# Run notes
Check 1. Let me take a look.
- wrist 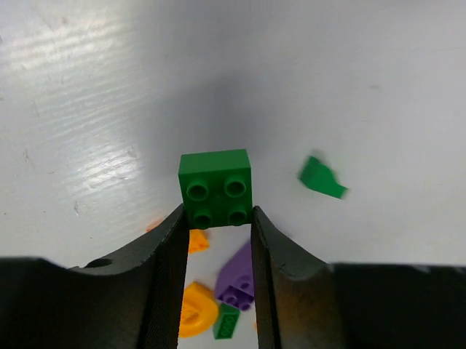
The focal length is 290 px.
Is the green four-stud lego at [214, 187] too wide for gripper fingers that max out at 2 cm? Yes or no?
Yes

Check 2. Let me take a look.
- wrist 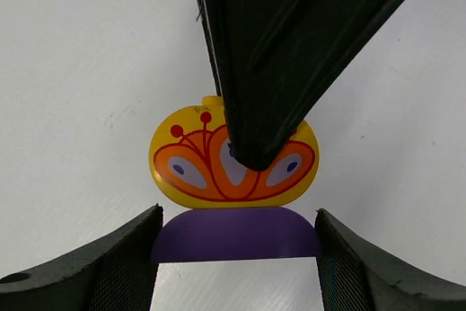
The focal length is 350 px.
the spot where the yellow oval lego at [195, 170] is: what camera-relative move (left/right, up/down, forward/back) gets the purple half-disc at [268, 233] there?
Left by 2.6 cm, up by 2.3 cm and back by 0.3 cm

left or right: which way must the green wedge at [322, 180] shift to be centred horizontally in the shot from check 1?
Left

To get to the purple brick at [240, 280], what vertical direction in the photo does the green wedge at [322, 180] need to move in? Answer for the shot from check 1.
Down

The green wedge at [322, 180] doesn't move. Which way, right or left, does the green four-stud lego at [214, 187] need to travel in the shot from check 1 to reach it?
Right

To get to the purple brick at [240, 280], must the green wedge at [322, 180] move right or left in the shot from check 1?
Left

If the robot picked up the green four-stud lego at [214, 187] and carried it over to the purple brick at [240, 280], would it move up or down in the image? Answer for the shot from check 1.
Down

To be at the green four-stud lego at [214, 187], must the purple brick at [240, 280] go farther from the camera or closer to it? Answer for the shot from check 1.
Closer

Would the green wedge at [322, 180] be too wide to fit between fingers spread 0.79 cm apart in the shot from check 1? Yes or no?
Yes

